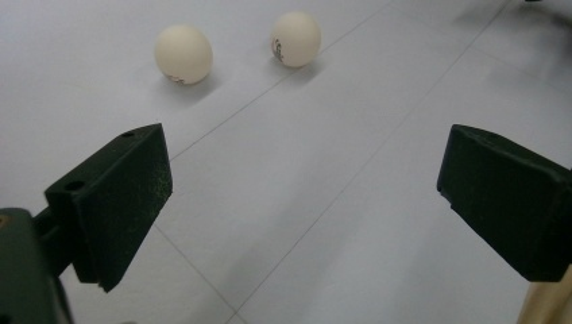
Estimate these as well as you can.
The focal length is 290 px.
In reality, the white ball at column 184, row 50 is thirty-seven millimetres wide.
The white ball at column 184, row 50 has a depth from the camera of one hundred ninety-four millimetres.
